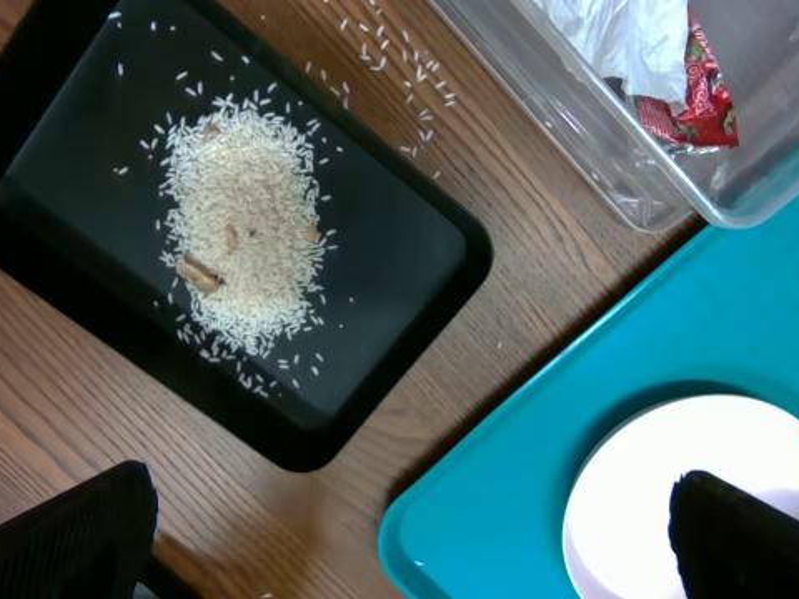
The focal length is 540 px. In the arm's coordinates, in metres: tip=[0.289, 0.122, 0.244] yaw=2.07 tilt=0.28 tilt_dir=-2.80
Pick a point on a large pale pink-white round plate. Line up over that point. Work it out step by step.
Large pale pink-white round plate: at (726, 435)
Going straight down, the gripper lands at: (399, 284)
Offset right in the image: about 0.218 m
Offset up in the image: about -0.098 m
Image right, in the arm's axes = (cos(yaw), sin(yaw)) = (cos(2.07), sin(2.07)) = (-0.479, 0.878)
Image up, in the arm's axes = (-sin(yaw), cos(yaw)) = (-0.878, -0.479)
Move = offset right * image right + offset up * image up = 0.218 * (-0.479, 0.878) + (-0.098) * (-0.878, -0.479) = (-0.018, 0.238) m
Target = tip + move = (0.289, 0.122) + (-0.018, 0.238) = (0.271, 0.360) m
Length of the move = sqrt((-0.018)^2 + 0.238^2) = 0.239 m
Lined up before moving (within 0.02 m)? 0.239 >= 0.02, so no
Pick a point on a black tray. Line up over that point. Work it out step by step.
Black tray: at (27, 193)
Going straight down, the gripper lands at: (399, 284)
Offset right in the image: about -0.225 m
Offset up in the image: about 0.053 m
Image right, in the arm's axes = (cos(yaw), sin(yaw)) = (cos(2.07), sin(2.07)) = (-0.479, 0.878)
Image up, in the arm's axes = (-sin(yaw), cos(yaw)) = (-0.878, -0.479)
Move = offset right * image right + offset up * image up = -0.225 * (-0.479, 0.878) + 0.053 * (-0.878, -0.479) = (0.061, -0.223) m
Target = tip + move = (0.289, 0.122) + (0.061, -0.223) = (0.350, -0.101) m
Length of the move = sqrt(0.061^2 + (-0.223)^2) = 0.231 m
Lined up before moving (within 0.02 m)? 0.231 >= 0.02, so no
